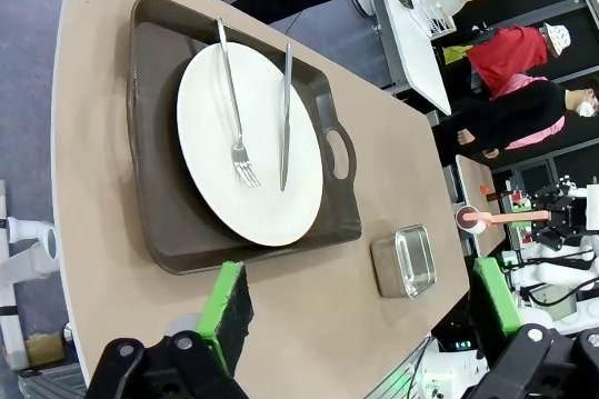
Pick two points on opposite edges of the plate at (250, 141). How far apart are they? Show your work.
Actual size ~ 25.1 cm
Opposite edges: (202, 50), (297, 239)
Size in the image = sqrt((297 - 202)**2 + (239 - 50)**2) = 212 px
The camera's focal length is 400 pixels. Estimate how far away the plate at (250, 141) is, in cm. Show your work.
Depth = focal length * actual size / size in the image = 400 * 25.1 / 212 = 47.4 cm
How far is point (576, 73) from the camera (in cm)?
385.7
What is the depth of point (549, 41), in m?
2.578
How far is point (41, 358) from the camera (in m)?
0.720
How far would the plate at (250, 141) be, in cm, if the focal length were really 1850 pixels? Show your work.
Depth = focal length * actual size / size in the image = 1850 * 25.1 / 212 = 219.0 cm
